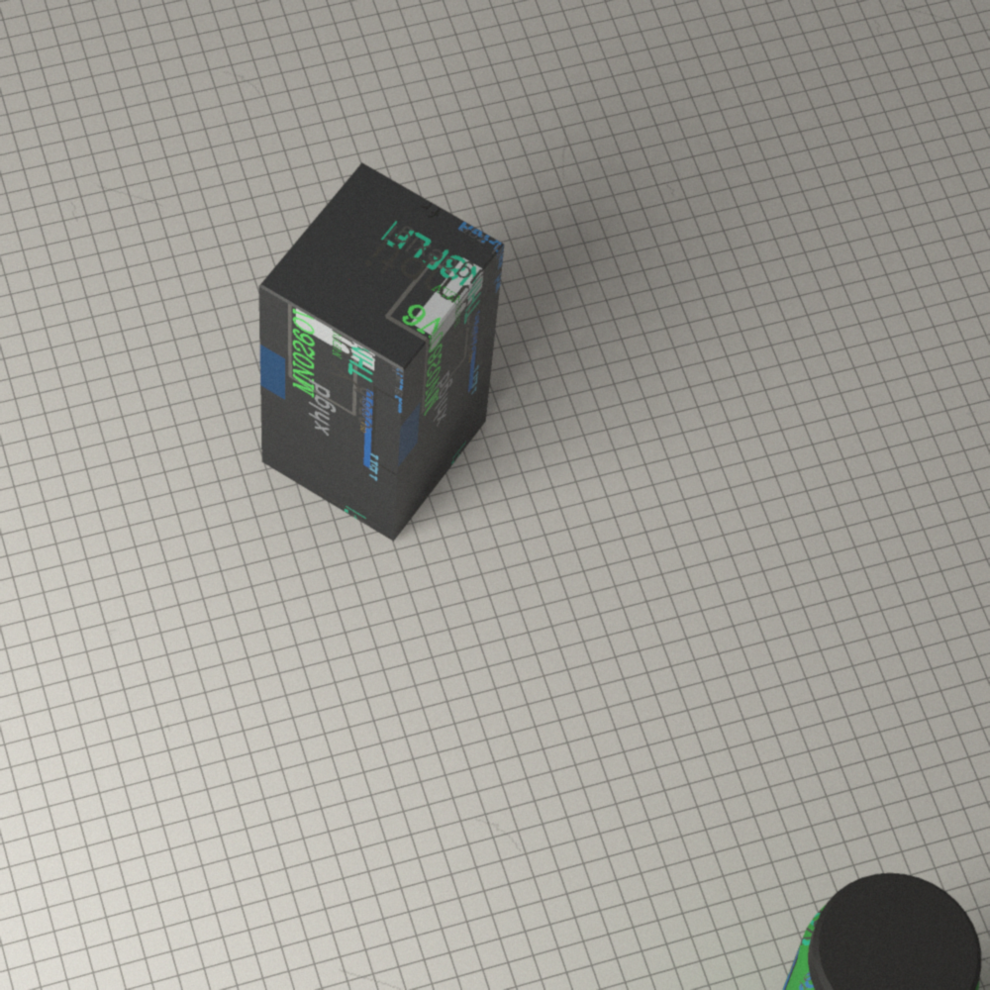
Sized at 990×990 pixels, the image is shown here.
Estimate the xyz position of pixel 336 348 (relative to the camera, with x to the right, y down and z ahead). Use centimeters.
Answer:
(-6.0, -5.5, 118.6)

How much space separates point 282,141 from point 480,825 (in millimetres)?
332

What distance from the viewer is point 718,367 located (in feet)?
4.381

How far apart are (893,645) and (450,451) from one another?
196 mm

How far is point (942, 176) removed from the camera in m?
1.390

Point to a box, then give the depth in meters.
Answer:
[377,349], 1.172 meters

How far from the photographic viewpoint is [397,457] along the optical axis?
1.226 m

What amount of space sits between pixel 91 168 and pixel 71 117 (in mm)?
29

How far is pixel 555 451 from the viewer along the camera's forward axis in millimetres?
1311

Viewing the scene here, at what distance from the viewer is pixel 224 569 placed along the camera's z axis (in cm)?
127.6

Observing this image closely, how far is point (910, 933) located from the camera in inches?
43.68

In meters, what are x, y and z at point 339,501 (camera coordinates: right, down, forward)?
(-0.063, 0.003, 1.286)

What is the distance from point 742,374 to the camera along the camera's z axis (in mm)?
1334

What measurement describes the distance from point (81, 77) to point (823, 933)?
53.0 centimetres

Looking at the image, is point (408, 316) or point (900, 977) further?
point (408, 316)

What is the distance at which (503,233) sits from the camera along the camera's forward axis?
4.469 ft

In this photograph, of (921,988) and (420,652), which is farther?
(420,652)

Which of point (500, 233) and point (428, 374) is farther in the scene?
point (500, 233)
